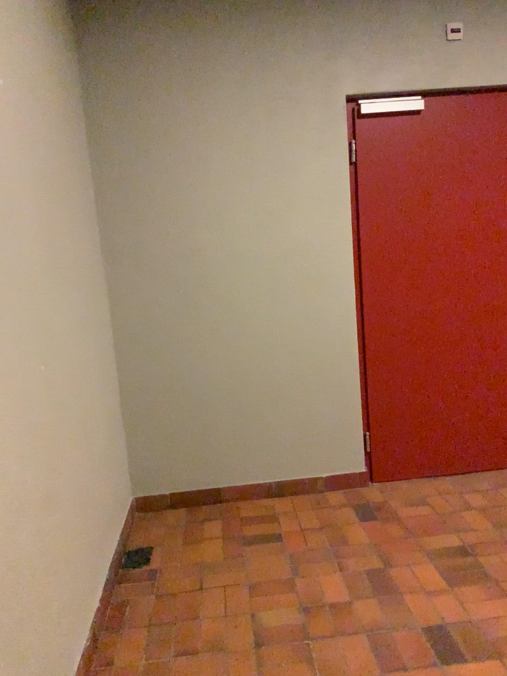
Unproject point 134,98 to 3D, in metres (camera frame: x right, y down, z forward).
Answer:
(-0.61, -1.20, 2.90)

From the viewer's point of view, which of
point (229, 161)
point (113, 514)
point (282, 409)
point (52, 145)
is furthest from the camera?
point (282, 409)

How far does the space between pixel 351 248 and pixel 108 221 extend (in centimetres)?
132

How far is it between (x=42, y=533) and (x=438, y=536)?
1.84 meters

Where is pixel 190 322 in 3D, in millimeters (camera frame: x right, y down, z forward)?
(-342, -46, 3084)

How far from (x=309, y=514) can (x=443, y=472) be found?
36.2 inches

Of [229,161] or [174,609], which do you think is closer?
[174,609]

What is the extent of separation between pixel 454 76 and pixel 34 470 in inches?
111

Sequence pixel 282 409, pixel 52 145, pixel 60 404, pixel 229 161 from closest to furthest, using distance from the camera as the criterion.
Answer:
pixel 60 404 < pixel 52 145 < pixel 229 161 < pixel 282 409

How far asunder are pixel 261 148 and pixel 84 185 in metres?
0.94

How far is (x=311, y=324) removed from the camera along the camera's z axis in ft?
10.3

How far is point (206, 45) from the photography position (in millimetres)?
2879

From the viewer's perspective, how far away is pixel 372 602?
2.22m

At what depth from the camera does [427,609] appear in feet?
7.05

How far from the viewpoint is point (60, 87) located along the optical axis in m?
2.36

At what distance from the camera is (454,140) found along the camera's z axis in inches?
121

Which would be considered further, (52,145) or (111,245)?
(111,245)

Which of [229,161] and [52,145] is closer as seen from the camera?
[52,145]

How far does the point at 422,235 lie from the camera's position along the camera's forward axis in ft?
10.3

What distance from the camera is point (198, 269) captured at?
9.99 feet

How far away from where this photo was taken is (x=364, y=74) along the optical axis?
2965 mm

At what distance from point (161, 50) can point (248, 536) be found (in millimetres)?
2506

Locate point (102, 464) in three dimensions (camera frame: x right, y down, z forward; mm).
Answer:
(-670, 601, 2514)
